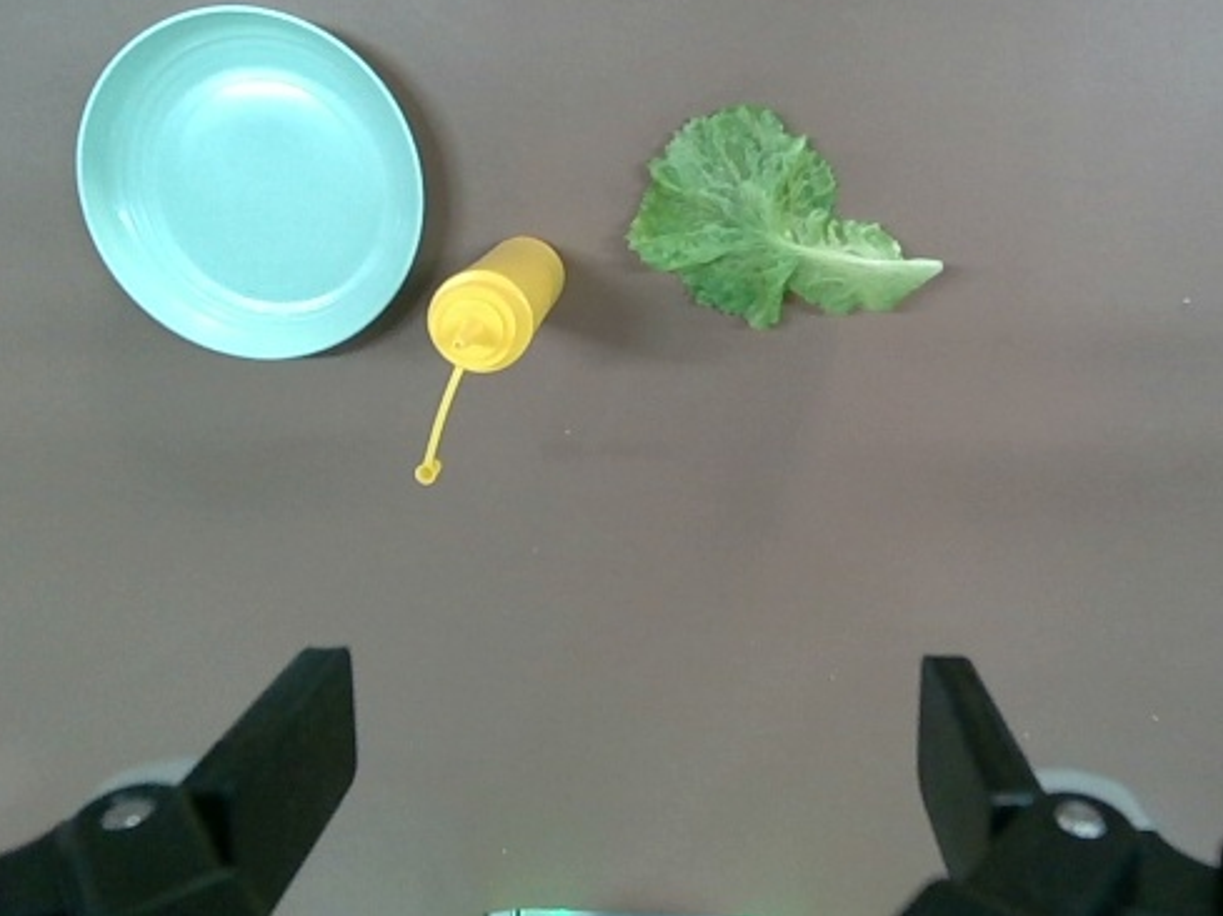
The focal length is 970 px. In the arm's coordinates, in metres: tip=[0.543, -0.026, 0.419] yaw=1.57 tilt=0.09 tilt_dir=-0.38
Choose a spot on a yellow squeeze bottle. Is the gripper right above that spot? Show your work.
Yellow squeeze bottle: at (488, 309)
Spot straight below the gripper: (705, 288)
Offset right in the image ≈ -0.093 m
Offset up in the image ≈ 0.014 m, ignoring height (the point only appears below the landing spot because of the viewpoint)
Image right, in the arm's axes = (cos(yaw), sin(yaw)) = (cos(1.57), sin(1.57)) = (0.001, 1.000)
Image up, in the arm's axes = (-sin(yaw), cos(yaw)) = (-1.000, 0.001)
Move = offset right · image right + offset up · image up = -0.093 · (0.001, 1.000) + 0.014 · (-1.000, 0.001) = (-0.014, -0.093) m
New position = tip + move = (0.543, -0.026) + (-0.014, -0.093) = (0.529, -0.119) m
Length of the move = √((-0.014)² + (-0.093)²) = 0.094 m
Lined up (within 0.02 m)? 0.094 ≥ 0.02, so no
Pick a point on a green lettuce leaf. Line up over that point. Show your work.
Green lettuce leaf: at (739, 218)
Spot straight below the gripper: (705, 288)
Offset right in the image ≈ 0.019 m
Offset up in the image ≈ 0.042 m
Image right, in the arm's axes = (cos(yaw), sin(yaw)) = (cos(1.57), sin(1.57)) = (0.001, 1.000)
Image up, in the arm's axes = (-sin(yaw), cos(yaw)) = (-1.000, 0.001)
Move = offset right · image right + offset up · image up = 0.019 · (0.001, 1.000) + 0.042 · (-1.000, 0.001) = (-0.042, 0.019) m
New position = tip + move = (0.543, -0.026) + (-0.042, 0.019) = (0.501, -0.007) m
Length of the move = √((-0.042)² + 0.019²) = 0.046 m
Lined up already (within 0.02 m)? 0.046 ≥ 0.02, so no
